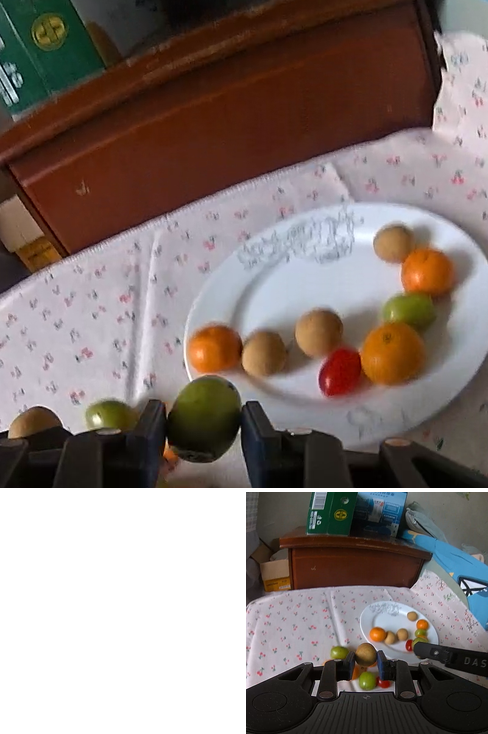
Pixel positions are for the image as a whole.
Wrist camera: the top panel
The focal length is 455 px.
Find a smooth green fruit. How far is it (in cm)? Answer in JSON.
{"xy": [204, 427], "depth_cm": 13.5}
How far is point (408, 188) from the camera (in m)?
0.342
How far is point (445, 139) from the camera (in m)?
0.360
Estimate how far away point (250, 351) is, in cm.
25.9
